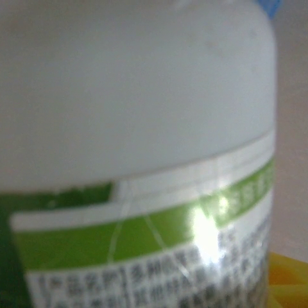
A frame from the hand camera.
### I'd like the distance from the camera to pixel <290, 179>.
151 millimetres.

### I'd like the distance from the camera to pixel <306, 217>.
167 millimetres.

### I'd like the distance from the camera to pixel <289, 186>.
155 millimetres.

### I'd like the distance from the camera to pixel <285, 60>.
105 millimetres.

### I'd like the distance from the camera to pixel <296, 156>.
137 millimetres.

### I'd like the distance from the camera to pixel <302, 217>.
170 millimetres.

